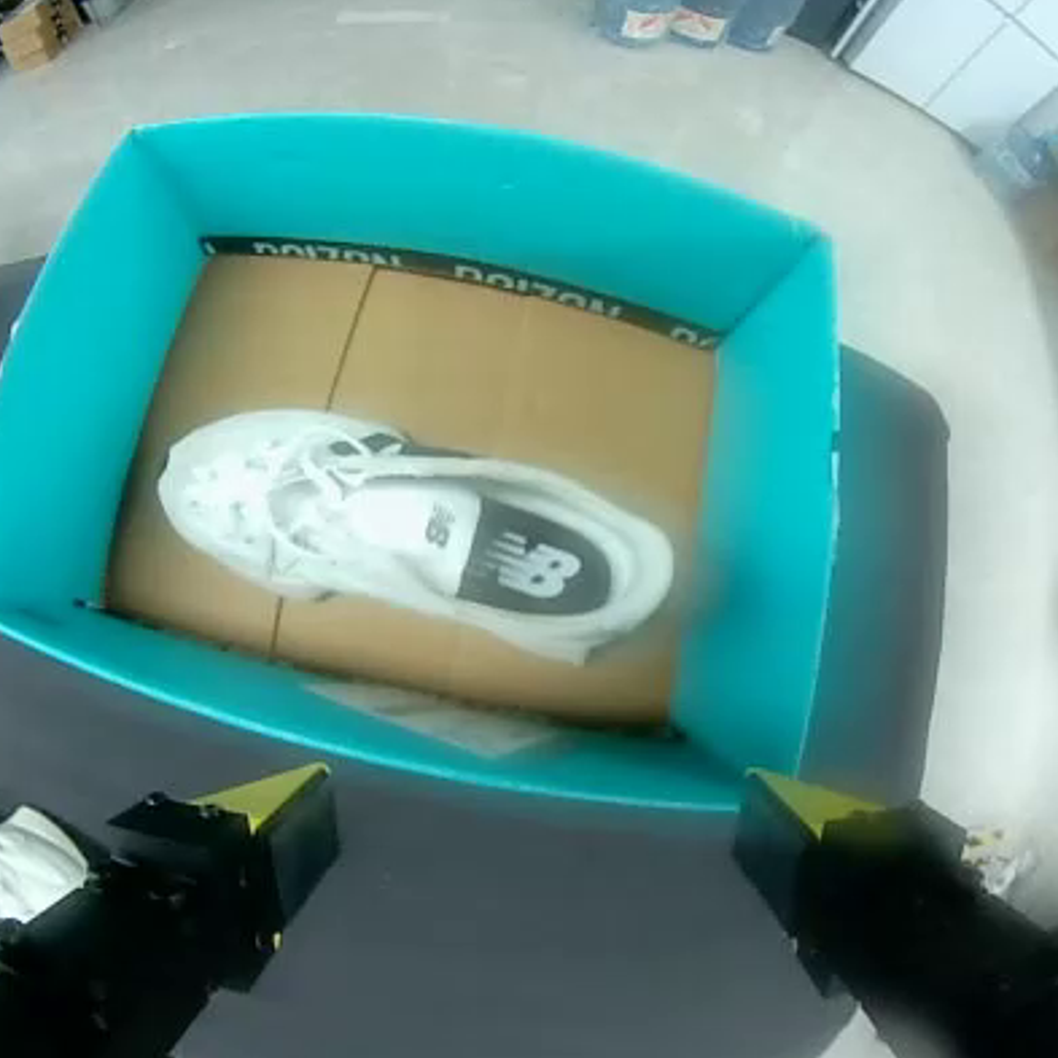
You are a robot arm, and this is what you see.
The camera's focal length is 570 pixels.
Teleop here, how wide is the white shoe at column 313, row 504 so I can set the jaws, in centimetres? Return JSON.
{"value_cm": 7.3}
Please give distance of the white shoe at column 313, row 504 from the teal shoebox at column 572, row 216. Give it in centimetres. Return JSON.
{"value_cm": 20.7}
